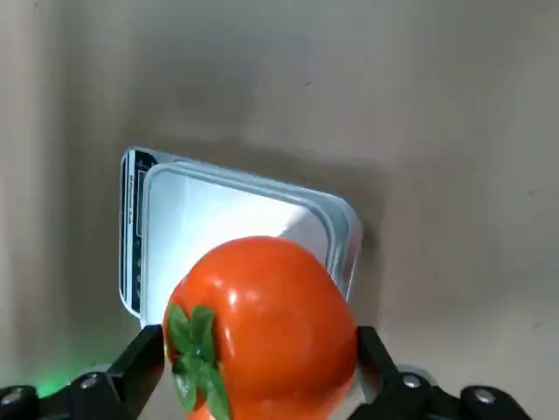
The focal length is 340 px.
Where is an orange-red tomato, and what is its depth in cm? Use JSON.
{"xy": [286, 330], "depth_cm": 12.1}
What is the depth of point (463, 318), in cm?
17.4
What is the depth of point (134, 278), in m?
0.272
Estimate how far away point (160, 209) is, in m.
0.223
